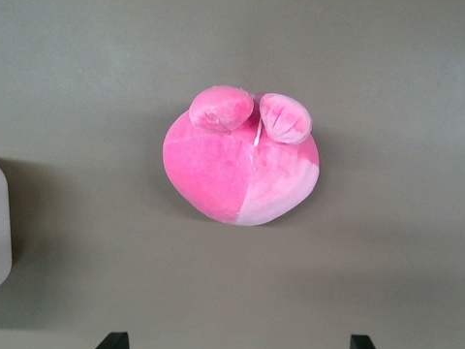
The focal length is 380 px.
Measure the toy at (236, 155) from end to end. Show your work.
Real size: about 18.1 cm
Endpoints: (163, 145), (318, 168)
Size in the image = sqrt((318 - 163)^2 + (168 - 145)^2) = 157 px
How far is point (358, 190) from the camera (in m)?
0.533
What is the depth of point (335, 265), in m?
0.554
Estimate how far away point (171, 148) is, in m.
0.421
